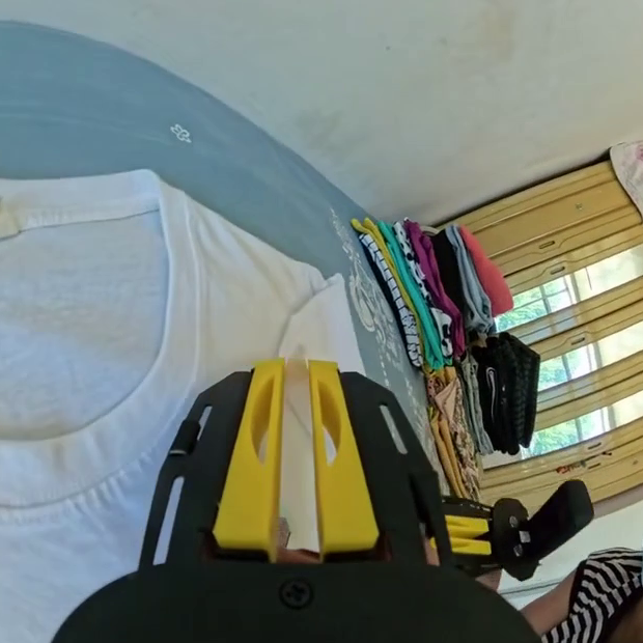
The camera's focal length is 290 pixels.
Find the distance between pixel (446, 218) and the camera. [inches]
56.3 inches
Need the camera-distance difference: pixel (524, 261) minus pixel (71, 541). [inches]
48.2 inches
What's the length of the vector from pixel (524, 261) to pixel (395, 268) in inches?
42.1 inches
How far away from the viewer does pixel (66, 464) sit in inches?
2.6 inches
Estimate the camera's range to pixel (390, 471). [inches]
2.8 inches
Distance, pixel (390, 471) to pixel (368, 551) in inches?
0.9 inches
